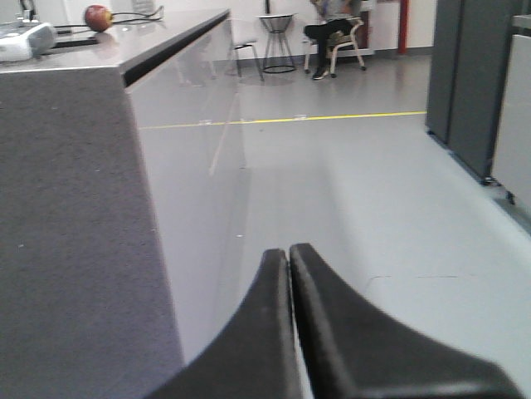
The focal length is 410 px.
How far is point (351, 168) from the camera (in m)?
2.335
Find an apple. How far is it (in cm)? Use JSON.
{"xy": [98, 17], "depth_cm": 112.0}
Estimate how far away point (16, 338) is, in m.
0.764
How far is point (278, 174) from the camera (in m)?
2.328
